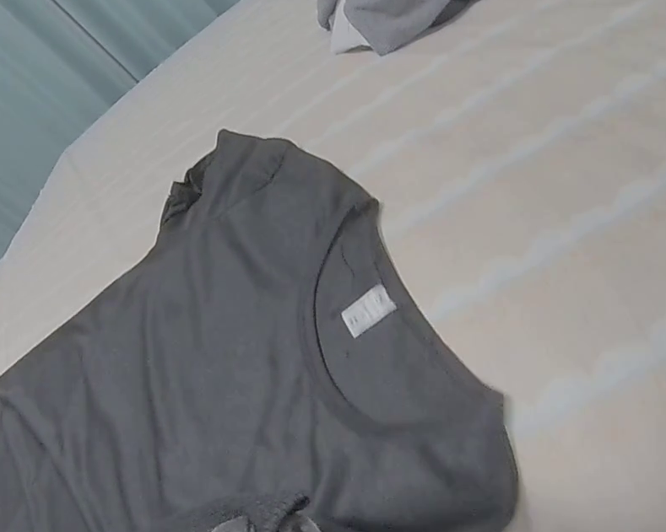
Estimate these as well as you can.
**i need the depth for the spot at (x=158, y=474)
(A) 26.1 centimeters
(B) 16.6 centimeters**
(A)

**How far from the camera would you say the spot at (x=272, y=153) is?
(A) 10.9 centimeters
(B) 42.3 centimeters
(C) 5.5 centimeters
(D) 21.4 centimeters**
(B)

**i need the depth for the spot at (x=111, y=152)
(A) 90.8 centimeters
(B) 146.4 centimeters**
(A)

**Please estimate how far the spot at (x=632, y=163) lies from the spot at (x=111, y=152).
(A) 140.4 centimeters
(B) 68.3 centimeters
(C) 97.9 centimeters
(D) 47.6 centimeters**
(C)

**Which of the spot at (x=555, y=120) or the spot at (x=632, y=163) is the shorter distance from the camera?
(A) the spot at (x=632, y=163)
(B) the spot at (x=555, y=120)**
(A)

**From this vantage point, how far off is the spot at (x=427, y=180)?
(A) 17.4 centimeters
(B) 31.1 centimeters**
(B)

**Depth reading at the spot at (x=334, y=512)?
(A) 1.9 centimeters
(B) 8.9 centimeters
(C) 19.3 centimeters
(D) 4.1 centimeters**
(C)

